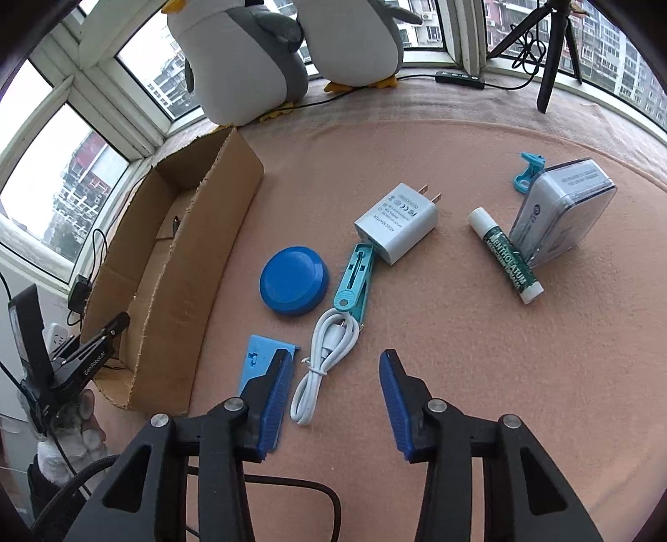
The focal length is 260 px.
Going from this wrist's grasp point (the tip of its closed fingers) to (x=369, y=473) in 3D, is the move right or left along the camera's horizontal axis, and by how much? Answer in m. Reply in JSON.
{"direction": "right", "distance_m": 0.020}

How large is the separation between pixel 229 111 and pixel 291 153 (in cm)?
16.2

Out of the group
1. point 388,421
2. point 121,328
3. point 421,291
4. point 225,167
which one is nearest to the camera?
point 388,421

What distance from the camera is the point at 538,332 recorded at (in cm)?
12.3

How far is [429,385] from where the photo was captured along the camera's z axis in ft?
0.45

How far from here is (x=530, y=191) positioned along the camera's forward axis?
100 millimetres

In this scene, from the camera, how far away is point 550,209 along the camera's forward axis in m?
0.09

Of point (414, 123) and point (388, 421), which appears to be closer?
point (388, 421)

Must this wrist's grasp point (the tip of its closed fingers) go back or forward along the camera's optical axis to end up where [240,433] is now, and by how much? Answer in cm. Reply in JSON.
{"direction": "back", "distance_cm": 6.3}

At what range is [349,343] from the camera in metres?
0.15

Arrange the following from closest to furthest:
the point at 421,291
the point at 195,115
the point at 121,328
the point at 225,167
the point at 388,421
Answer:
1. the point at 388,421
2. the point at 421,291
3. the point at 225,167
4. the point at 121,328
5. the point at 195,115

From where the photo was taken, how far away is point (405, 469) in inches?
4.72

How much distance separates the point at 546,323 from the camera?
12.2 centimetres

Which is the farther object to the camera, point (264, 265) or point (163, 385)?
point (264, 265)

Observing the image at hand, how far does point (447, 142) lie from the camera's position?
7.78 inches

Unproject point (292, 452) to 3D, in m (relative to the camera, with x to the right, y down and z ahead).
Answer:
(-0.028, 0.107, 0.143)

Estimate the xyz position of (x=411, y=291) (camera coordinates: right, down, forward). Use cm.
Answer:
(4.9, 0.1, 16.0)

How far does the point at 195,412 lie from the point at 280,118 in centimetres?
37.4

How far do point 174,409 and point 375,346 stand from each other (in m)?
0.16

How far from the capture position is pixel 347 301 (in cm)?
14.4

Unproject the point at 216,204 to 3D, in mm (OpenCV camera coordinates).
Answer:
(-97, -70, 186)

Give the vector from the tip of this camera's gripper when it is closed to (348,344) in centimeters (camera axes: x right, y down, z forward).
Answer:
(0.7, -0.4, 1.9)

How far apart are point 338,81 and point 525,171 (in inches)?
10.56

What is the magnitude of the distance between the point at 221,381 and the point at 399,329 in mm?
138

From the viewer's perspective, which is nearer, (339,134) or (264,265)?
(264,265)

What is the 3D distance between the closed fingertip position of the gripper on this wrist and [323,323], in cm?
3.0

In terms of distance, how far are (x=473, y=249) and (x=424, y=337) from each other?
70mm
